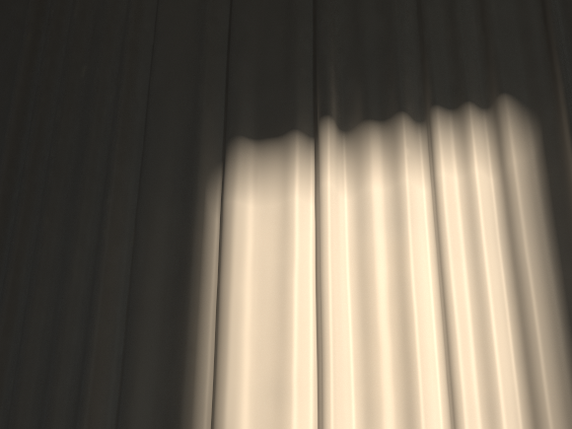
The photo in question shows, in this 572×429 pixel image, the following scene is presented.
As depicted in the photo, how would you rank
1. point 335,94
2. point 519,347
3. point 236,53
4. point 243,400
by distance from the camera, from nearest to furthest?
point 519,347 → point 243,400 → point 335,94 → point 236,53

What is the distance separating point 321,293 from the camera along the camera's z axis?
4567mm

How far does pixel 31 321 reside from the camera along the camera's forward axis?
16.7ft

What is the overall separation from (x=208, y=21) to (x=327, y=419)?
288cm

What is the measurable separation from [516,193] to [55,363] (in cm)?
270

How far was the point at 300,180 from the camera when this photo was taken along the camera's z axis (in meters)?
5.03

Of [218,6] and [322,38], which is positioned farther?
[218,6]

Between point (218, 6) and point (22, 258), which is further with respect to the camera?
point (218, 6)

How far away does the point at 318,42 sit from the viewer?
17.8 feet

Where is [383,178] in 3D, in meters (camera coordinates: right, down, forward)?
(0.55, -0.20, 4.89)

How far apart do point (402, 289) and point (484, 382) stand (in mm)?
660

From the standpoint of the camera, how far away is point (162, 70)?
5.74 m

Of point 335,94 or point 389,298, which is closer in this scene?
point 389,298

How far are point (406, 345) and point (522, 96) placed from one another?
1.62 metres

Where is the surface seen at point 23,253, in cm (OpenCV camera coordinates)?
(-160, 25, 539)

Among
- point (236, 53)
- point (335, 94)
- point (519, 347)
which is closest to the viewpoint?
point (519, 347)

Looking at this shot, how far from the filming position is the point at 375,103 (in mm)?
5151

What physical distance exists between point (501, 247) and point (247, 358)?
1465 millimetres

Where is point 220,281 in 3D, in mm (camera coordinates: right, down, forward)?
(-361, 373, 4812)

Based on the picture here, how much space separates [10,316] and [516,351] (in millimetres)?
2926

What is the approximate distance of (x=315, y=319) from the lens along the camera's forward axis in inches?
182

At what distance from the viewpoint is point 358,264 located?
4.67 metres

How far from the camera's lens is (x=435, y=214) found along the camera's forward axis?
15.4ft
